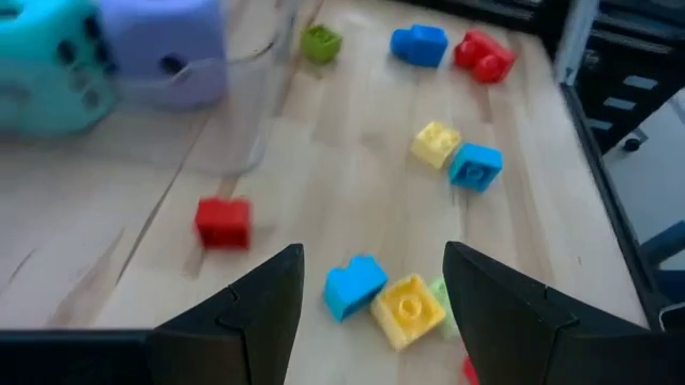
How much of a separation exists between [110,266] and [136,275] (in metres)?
0.02

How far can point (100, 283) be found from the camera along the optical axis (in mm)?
204

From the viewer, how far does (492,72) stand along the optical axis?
38.8 centimetres

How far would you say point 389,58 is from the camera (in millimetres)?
394

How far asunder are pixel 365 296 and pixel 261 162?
13.9 cm

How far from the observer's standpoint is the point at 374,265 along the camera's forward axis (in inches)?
8.15

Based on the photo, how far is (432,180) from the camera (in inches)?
11.68

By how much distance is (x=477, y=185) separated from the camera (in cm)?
29.4

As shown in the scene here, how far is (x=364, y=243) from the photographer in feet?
0.82

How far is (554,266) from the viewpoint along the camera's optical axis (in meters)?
0.27

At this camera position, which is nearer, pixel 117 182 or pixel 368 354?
pixel 368 354

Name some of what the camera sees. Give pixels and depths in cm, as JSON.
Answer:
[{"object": "small blue plastic block", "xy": [353, 288], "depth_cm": 19.7}, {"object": "small red plastic block", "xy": [223, 224], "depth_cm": 20.6}, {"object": "yellow plastic block", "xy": [409, 311], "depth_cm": 20.8}]

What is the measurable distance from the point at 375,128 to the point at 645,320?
256 millimetres

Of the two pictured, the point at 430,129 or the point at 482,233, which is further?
the point at 430,129

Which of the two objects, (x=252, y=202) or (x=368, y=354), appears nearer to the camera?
(x=368, y=354)

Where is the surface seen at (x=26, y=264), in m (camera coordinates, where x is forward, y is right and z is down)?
(0.203, -0.189, 0.041)

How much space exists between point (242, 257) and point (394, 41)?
0.951ft

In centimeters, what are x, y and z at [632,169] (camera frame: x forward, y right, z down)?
(165.5, 138.5, -12.8)
